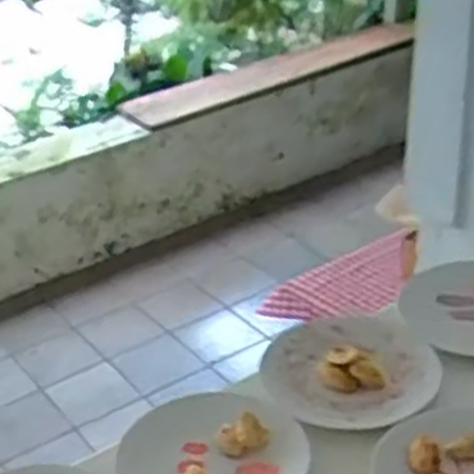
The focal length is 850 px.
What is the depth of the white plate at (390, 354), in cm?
98.9
